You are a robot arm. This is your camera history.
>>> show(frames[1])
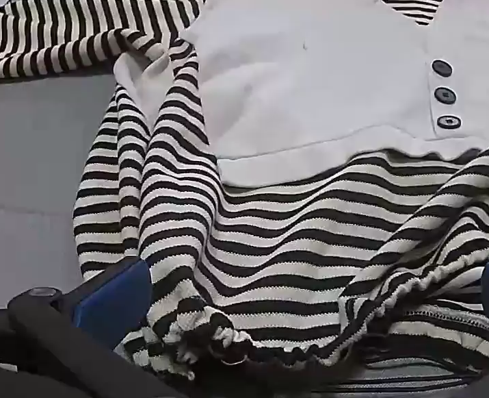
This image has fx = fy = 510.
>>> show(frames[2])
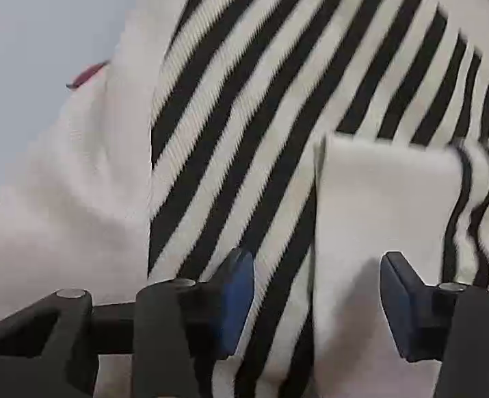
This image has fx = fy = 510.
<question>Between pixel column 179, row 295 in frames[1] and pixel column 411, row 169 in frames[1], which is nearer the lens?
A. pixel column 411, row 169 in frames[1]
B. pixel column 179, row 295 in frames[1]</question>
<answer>B</answer>
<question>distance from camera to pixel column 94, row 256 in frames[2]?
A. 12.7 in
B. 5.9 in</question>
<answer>B</answer>
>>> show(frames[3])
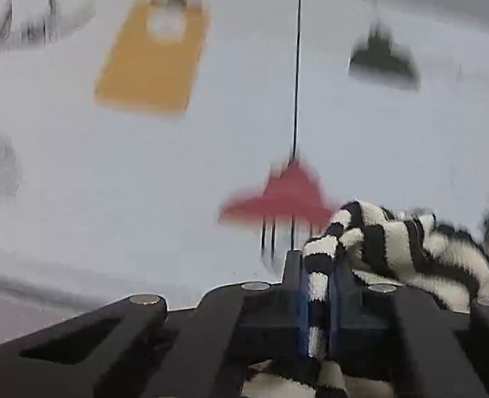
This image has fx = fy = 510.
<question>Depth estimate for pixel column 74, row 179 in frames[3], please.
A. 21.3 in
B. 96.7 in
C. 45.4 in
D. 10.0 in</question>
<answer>D</answer>
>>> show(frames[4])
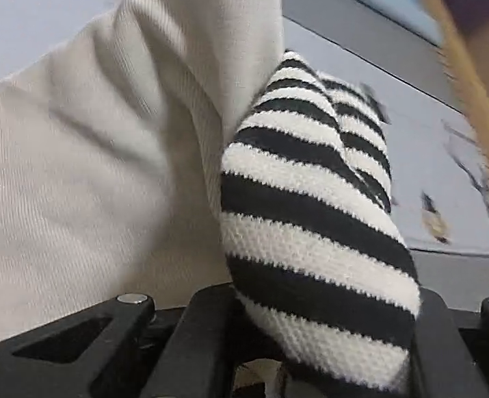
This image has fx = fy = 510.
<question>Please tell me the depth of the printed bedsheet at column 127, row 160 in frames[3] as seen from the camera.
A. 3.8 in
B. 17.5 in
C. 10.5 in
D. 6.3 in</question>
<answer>C</answer>
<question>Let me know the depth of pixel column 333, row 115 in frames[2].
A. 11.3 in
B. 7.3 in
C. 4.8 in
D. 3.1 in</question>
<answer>B</answer>
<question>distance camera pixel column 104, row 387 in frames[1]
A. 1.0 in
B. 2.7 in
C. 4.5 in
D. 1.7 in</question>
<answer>B</answer>
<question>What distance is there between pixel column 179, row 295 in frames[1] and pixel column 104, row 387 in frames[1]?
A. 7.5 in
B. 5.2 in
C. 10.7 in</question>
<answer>A</answer>
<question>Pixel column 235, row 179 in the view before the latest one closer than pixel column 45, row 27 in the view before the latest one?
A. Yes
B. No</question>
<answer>A</answer>
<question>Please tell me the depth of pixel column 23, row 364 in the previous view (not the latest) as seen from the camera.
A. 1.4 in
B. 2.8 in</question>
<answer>B</answer>
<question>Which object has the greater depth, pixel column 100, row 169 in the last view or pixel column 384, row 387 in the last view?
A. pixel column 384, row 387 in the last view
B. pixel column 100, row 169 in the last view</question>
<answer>B</answer>
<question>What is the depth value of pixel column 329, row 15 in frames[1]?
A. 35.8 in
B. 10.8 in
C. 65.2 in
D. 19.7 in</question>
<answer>D</answer>
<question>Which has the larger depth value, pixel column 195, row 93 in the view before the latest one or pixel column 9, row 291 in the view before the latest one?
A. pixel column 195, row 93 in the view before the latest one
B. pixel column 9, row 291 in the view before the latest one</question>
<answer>A</answer>
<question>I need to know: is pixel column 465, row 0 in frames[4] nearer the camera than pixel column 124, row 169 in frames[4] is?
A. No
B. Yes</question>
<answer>A</answer>
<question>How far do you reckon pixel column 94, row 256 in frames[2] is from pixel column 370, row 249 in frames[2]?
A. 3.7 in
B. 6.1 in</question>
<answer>A</answer>
